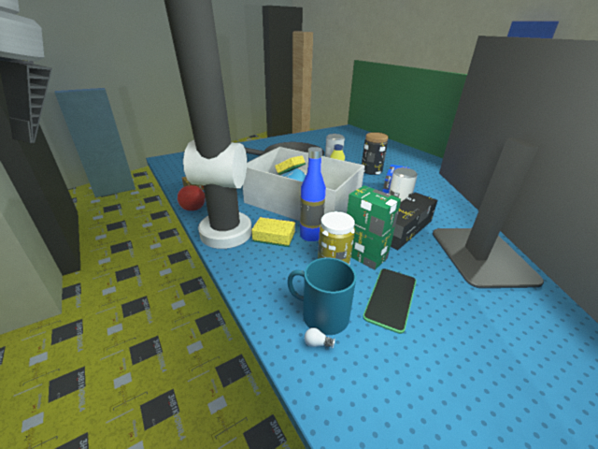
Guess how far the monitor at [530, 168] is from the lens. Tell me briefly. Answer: 58.4 centimeters or so.
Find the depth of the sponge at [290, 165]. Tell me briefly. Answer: The camera is 84.5 centimeters from the sponge at [290, 165].
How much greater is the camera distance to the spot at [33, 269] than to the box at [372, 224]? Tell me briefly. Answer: About 86.6 centimeters.
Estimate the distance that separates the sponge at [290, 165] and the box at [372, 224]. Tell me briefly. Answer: About 31.8 centimeters.
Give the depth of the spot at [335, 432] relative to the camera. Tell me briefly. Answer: 41.0 centimeters from the camera.
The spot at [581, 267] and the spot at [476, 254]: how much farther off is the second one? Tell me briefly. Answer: 22.2 centimeters farther.
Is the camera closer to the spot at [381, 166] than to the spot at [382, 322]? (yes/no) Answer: no
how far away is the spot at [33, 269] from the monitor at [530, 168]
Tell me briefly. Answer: Best guess: 201.5 centimeters.
